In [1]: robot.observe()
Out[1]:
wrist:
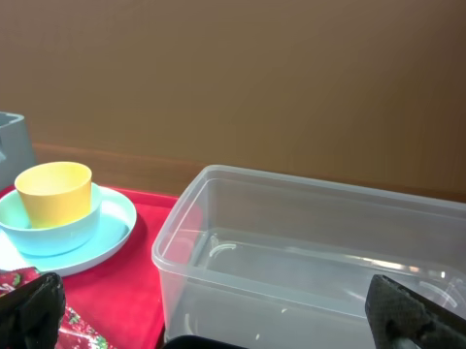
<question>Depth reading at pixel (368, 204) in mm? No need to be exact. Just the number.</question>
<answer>350</answer>
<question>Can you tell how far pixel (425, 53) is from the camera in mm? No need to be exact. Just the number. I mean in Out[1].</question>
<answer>494</answer>
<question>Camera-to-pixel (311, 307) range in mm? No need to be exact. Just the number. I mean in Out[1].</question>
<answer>205</answer>
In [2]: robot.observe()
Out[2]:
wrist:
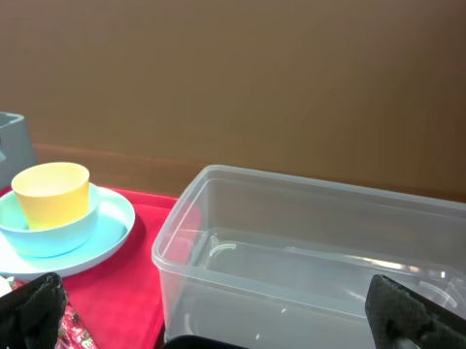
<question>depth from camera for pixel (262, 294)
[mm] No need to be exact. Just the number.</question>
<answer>206</answer>
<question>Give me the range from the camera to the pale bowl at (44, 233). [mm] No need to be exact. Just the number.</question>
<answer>308</answer>
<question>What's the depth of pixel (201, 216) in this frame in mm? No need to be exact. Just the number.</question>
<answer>359</answer>
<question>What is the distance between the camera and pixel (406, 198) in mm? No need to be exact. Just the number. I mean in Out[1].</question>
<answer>341</answer>
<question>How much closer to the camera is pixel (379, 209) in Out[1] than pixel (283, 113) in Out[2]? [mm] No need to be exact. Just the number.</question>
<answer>217</answer>
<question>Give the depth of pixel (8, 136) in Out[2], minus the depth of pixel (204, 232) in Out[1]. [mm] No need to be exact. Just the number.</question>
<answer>62</answer>
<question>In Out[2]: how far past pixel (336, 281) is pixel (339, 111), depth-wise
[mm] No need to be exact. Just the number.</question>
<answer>192</answer>
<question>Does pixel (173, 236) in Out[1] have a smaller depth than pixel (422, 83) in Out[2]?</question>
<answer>yes</answer>
